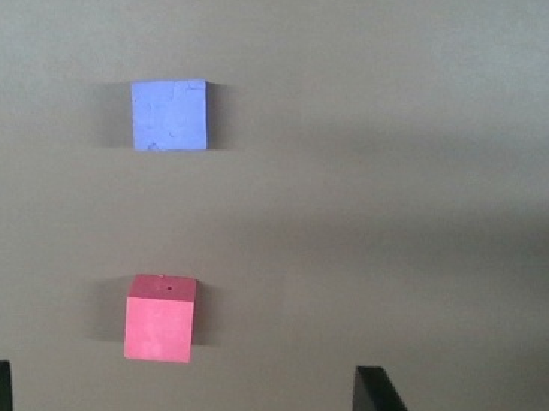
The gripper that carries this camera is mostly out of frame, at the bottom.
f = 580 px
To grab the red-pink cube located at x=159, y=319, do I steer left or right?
left
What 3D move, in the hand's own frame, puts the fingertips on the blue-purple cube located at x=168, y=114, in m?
left 0.034 m; up 0.088 m; forward 0.331 m
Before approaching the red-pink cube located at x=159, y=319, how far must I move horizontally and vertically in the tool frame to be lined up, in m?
left 0.045 m; down 0.093 m
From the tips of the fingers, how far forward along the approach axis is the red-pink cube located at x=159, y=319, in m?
approx. 0.348 m
